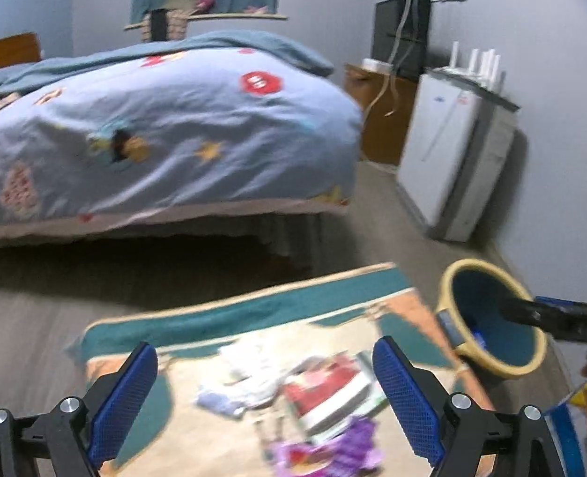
the yellow-rimmed blue bin seen at (501, 370) distance from lens: 31.9 cm
farther one between the surface at (379, 438) and the white appliance seen at (449, 157): The white appliance seen at (449, 157)
the surface at (221, 282) distance to camera: 73.3 cm
the wooden cabinet seen at (379, 115) depth estimate: 133.2 cm
the blue patterned quilt seen at (154, 143) distance from lens: 49.5 cm
Distance (the purple wrapper seen at (341, 462), the yellow-rimmed blue bin seen at (501, 370)): 28.6 cm
the surface at (84, 129) behind the purple wrapper seen at (341, 462) (depth): 23.8 cm
the surface at (47, 260) compared to the surface at (253, 402), nearer: The surface at (253, 402)
